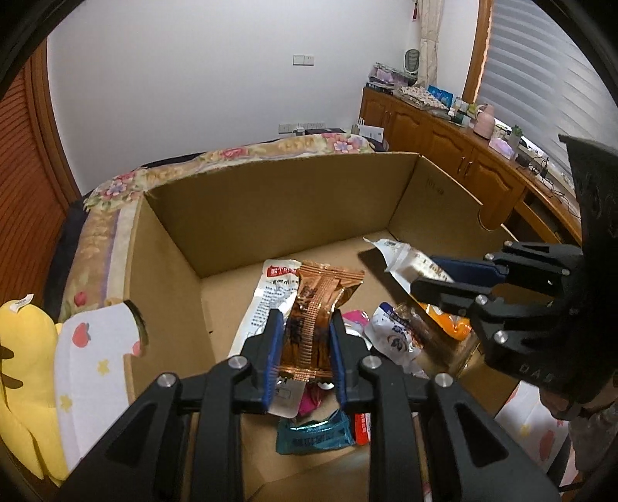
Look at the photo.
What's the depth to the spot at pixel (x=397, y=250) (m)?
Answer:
0.271
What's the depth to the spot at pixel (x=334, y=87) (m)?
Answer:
1.611
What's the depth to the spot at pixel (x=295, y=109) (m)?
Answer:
1.673
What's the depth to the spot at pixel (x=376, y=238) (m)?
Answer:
0.319
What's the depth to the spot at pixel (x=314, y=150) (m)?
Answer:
1.057
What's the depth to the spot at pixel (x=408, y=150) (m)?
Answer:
1.515
